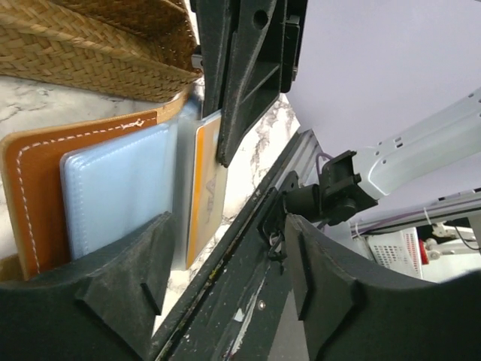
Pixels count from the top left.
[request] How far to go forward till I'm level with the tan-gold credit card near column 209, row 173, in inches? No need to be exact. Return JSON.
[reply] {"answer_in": 1}
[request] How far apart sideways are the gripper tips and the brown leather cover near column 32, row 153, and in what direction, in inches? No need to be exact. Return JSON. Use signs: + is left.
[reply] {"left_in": 2}
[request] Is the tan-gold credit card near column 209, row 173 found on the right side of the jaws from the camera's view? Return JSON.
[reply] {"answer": false}
